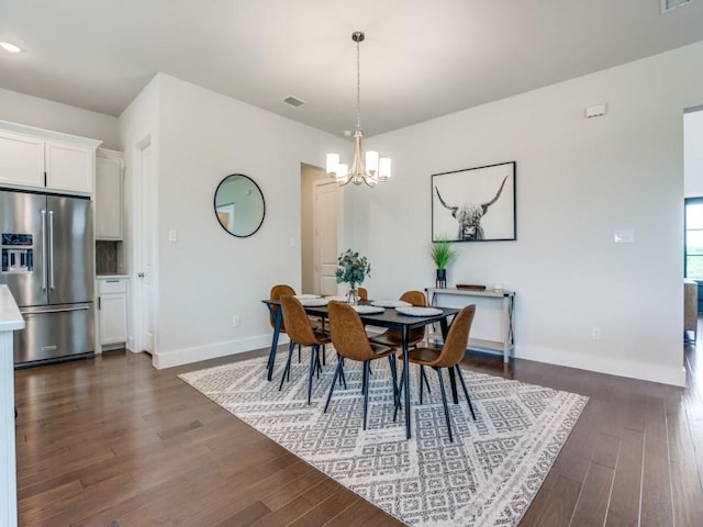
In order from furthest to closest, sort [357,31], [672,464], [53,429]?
1. [357,31]
2. [53,429]
3. [672,464]

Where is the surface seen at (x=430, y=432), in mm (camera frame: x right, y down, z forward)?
(499, 1072, 2268)

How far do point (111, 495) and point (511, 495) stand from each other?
6.13 feet

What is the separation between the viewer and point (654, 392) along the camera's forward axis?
116 inches

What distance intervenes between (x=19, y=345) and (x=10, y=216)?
4.17 feet

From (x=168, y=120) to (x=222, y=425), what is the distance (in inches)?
117

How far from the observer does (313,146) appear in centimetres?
500

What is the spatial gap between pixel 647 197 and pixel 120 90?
544 centimetres

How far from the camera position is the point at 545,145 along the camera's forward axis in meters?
3.79

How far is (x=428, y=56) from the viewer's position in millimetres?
3195

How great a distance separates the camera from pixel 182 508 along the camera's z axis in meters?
1.59

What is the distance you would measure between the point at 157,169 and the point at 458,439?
3.55 m

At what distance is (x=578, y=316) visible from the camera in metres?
3.63

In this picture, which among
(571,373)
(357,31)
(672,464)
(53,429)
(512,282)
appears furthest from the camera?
(512,282)

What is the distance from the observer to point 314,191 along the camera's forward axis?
6.23 metres

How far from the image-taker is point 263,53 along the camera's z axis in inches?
124

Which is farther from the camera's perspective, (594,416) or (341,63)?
(341,63)

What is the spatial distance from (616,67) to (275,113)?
12.0ft

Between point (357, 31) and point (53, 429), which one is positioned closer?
point (53, 429)

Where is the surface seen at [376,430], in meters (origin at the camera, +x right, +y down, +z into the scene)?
(0.16, 1.07, 2.28)

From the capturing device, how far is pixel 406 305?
2936 millimetres

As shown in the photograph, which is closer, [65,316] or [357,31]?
[357,31]

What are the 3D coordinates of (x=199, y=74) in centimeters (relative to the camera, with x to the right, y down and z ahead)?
(-151, -188, 354)
